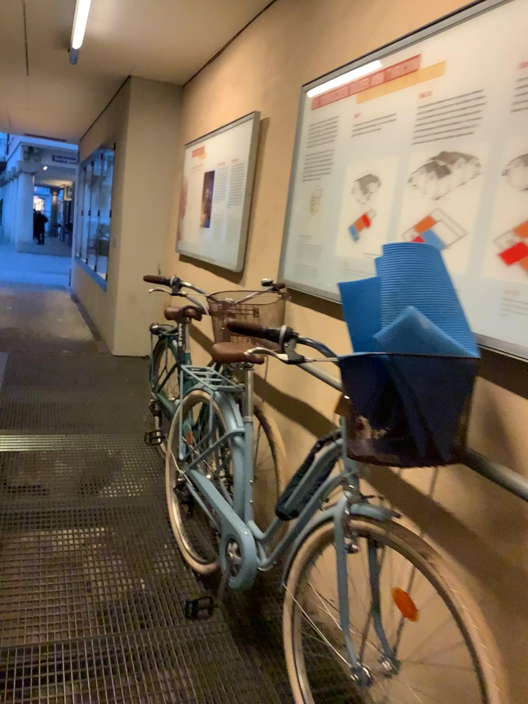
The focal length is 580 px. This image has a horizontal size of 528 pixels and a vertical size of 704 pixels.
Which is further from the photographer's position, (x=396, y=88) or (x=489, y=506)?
(x=396, y=88)

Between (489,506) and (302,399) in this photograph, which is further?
(302,399)

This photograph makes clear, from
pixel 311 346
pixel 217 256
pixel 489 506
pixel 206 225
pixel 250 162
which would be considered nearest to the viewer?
pixel 489 506

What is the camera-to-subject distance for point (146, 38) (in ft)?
13.4

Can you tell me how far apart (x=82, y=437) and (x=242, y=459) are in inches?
74.0

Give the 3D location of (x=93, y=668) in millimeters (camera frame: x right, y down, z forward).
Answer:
(-516, 987, 1778)

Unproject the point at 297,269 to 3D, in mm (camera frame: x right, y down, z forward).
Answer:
(155, -340, 2656)

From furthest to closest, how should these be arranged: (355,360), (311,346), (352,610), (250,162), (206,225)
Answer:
(206,225), (250,162), (311,346), (352,610), (355,360)

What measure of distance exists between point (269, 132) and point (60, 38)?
2.21 m

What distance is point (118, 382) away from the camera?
4914 mm

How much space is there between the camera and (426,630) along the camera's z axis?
1.62m

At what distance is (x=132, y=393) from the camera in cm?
460

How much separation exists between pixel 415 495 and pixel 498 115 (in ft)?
3.53

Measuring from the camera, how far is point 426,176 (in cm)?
174

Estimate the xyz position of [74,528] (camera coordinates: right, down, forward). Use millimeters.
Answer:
(-841, 818, 2600)

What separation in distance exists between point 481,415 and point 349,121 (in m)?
1.27

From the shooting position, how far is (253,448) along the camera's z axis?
235 centimetres

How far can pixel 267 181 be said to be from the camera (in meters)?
3.14

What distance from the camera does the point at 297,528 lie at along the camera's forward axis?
164 cm

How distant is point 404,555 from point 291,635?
0.51m

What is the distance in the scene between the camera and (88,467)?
3.16m

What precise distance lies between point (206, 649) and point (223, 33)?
3659 mm

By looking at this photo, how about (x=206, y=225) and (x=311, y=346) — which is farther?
(x=206, y=225)
